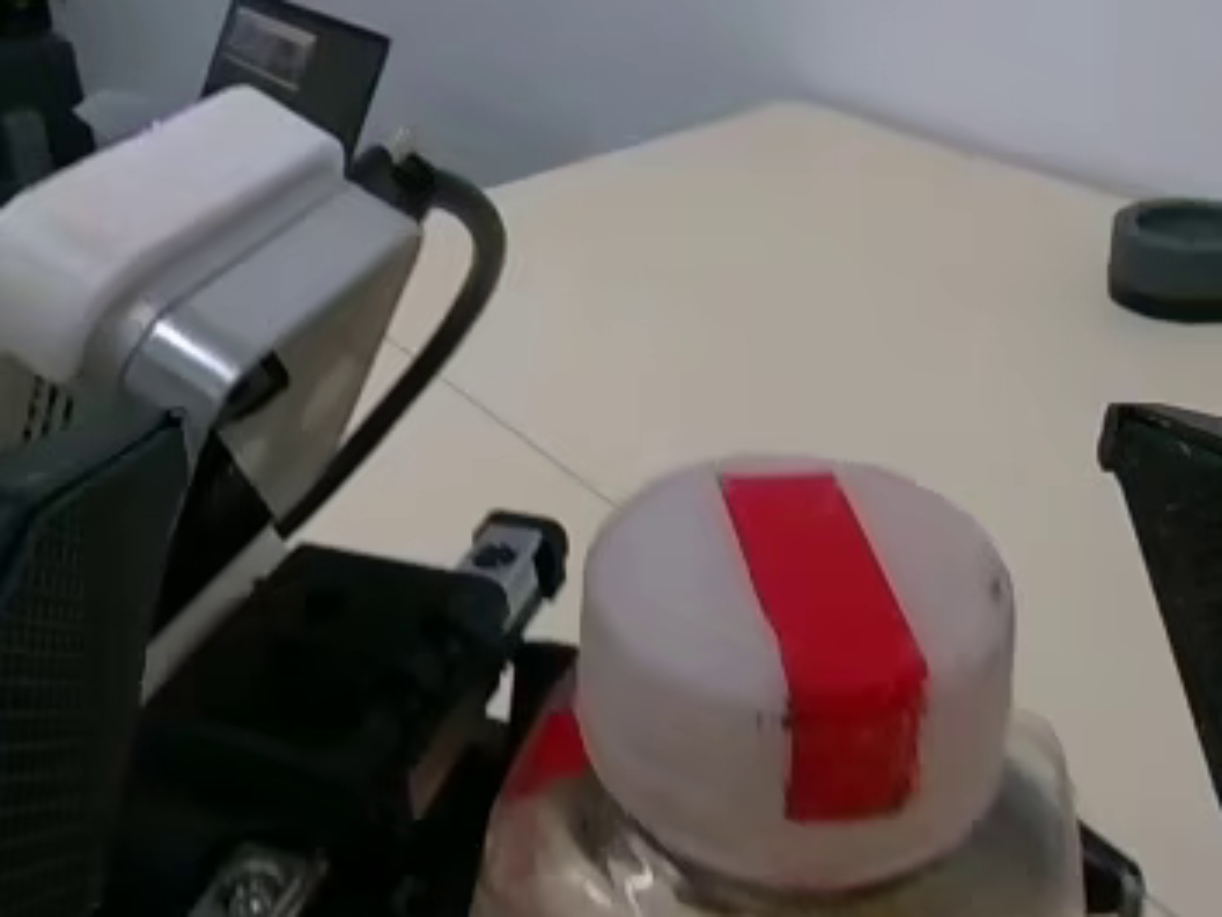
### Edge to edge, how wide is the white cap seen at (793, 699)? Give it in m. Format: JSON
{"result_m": 0.033}

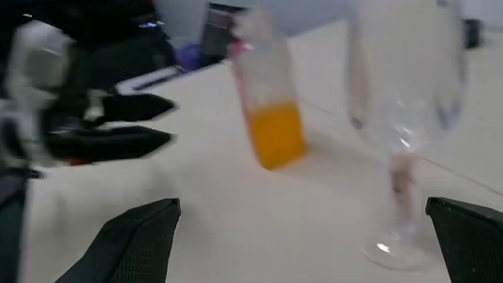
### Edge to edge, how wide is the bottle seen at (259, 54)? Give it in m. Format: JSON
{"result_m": 0.056}

